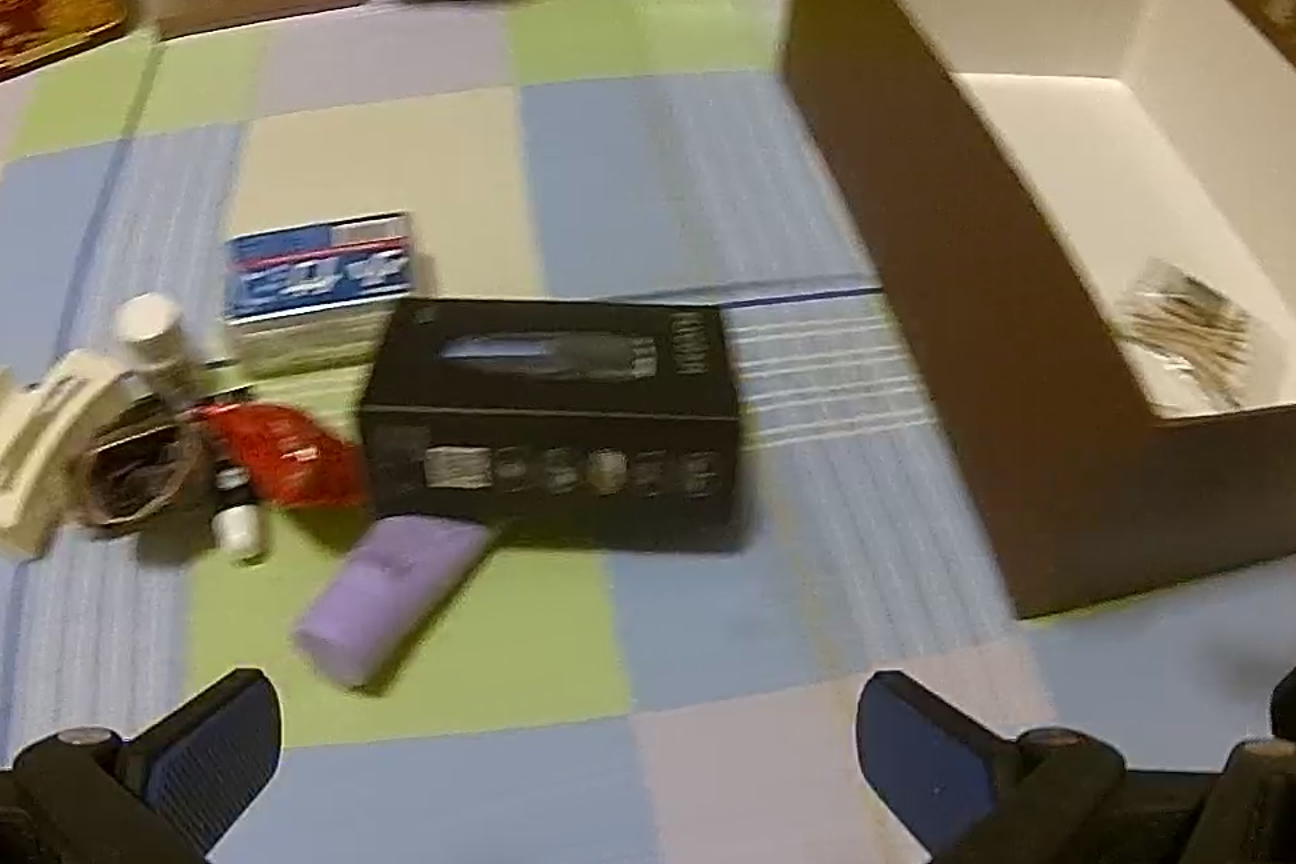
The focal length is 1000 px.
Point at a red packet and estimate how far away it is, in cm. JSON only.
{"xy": [276, 455], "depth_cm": 33.7}
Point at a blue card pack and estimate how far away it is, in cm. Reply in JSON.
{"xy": [320, 282], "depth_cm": 38.8}
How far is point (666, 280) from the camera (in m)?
0.43
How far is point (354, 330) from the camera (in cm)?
39.2
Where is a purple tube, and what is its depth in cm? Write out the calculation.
Position in the image: (396, 595)
Edge pixels: (315, 669), (449, 519)
Span in pixels = sqrt((449 - 315)**2 + (669 - 519)**2) = 201 px
True span ~ 6.8 cm
Distance = focal length * true span / span in pixels = 1000 * 6.8 / 201 = 33.8 cm
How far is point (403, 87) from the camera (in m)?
0.51
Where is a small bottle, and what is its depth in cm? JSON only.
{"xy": [155, 336], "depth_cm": 35.6}
